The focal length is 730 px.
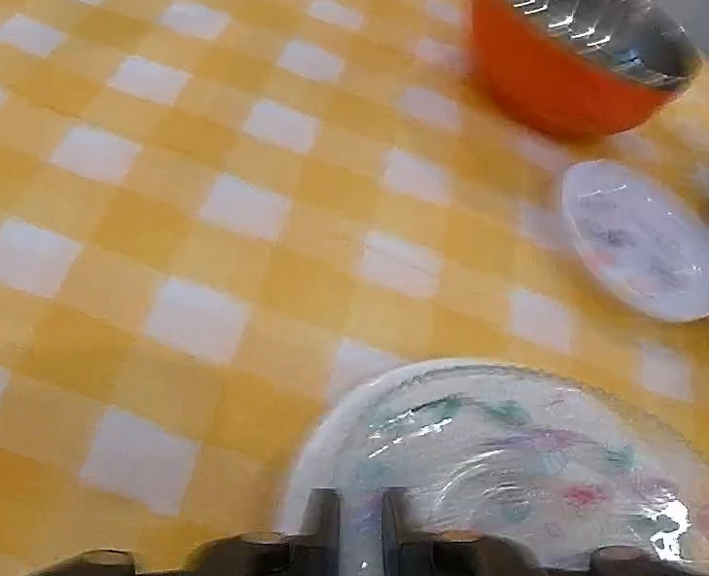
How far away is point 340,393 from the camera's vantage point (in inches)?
9.05

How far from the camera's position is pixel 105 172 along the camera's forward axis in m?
0.255

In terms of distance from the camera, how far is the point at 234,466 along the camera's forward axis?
0.665 feet

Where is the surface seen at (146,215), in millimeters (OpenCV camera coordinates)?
(-74, -26, 249)

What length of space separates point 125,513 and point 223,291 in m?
0.084

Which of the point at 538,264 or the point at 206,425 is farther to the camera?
the point at 538,264

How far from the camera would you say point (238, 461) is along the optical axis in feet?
0.671

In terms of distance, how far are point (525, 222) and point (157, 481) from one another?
197mm

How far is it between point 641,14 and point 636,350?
202 millimetres

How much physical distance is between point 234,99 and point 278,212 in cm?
6.6

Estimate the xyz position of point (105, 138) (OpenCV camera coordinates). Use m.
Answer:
(-0.096, -0.058, 0.265)

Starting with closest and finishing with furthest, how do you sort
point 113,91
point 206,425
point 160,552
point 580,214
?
point 160,552 < point 206,425 < point 113,91 < point 580,214

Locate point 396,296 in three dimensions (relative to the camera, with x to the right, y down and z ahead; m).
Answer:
(0.015, 0.003, 0.263)

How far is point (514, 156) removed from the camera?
1.122 feet

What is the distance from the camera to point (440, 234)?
29.1cm

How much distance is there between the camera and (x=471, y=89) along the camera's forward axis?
1.202 feet

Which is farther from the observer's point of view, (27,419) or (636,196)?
(636,196)

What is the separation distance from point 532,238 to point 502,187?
0.100 feet

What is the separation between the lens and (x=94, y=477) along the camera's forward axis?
0.613 feet

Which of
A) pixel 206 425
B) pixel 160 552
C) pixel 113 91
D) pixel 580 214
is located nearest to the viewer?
pixel 160 552

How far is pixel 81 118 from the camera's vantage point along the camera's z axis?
0.268 m

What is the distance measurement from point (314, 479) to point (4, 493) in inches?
3.43

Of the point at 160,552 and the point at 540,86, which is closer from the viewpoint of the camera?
the point at 160,552
